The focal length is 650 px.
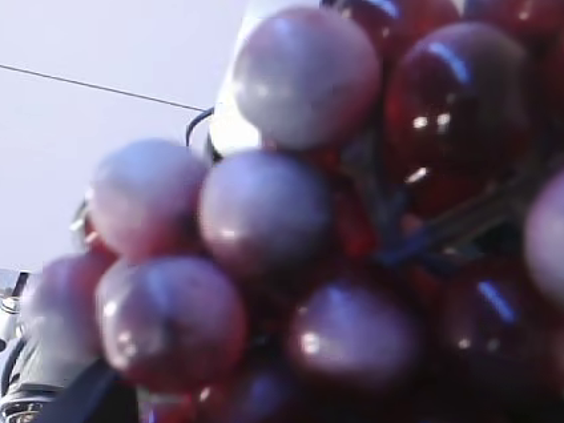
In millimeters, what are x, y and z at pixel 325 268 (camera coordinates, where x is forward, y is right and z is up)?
(101, 7, -9)

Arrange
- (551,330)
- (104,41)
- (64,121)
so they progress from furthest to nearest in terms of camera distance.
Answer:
(64,121)
(104,41)
(551,330)

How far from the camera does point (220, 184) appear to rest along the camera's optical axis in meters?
0.099

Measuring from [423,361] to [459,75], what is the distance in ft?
0.133

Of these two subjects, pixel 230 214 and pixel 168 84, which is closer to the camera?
pixel 230 214

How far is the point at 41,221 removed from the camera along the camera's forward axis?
1186 millimetres

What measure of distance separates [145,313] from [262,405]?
0.073ft

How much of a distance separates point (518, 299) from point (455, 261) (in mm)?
13

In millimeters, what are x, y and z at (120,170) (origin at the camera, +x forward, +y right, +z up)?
(106, -26, 6)

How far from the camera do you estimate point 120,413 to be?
10.6 centimetres

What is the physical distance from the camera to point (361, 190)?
10.3cm

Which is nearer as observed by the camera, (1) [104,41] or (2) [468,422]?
(2) [468,422]

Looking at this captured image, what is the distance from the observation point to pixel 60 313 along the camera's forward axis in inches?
4.40

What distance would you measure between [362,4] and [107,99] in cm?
97.3

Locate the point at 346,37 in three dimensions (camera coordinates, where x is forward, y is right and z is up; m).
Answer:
(0.095, 0.009, 0.025)

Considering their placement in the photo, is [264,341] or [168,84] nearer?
[264,341]

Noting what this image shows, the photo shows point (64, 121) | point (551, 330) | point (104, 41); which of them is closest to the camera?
point (551, 330)

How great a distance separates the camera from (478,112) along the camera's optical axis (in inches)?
3.47

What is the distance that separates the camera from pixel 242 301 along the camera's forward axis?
100 mm

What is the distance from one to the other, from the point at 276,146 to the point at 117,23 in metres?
0.913

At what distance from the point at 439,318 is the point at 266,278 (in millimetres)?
26

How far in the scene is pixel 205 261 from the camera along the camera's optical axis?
0.334 ft

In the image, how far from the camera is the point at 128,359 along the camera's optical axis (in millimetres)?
95
